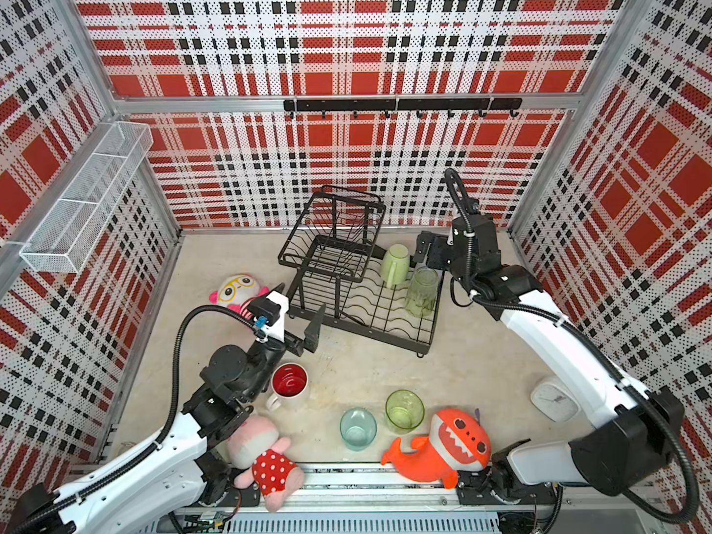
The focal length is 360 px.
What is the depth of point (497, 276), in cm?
54.7
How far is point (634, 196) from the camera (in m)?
0.78
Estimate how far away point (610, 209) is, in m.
0.86
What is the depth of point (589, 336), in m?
0.92
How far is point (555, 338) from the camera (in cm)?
47.5
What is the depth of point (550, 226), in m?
1.08
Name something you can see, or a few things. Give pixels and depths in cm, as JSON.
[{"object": "black wire dish rack", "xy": [337, 282], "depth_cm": 82.3}]
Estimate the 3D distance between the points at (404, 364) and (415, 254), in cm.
34.7
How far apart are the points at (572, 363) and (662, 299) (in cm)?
45.0
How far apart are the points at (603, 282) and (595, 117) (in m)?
0.42
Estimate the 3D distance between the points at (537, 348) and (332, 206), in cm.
64.0
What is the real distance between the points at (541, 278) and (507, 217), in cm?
24.0
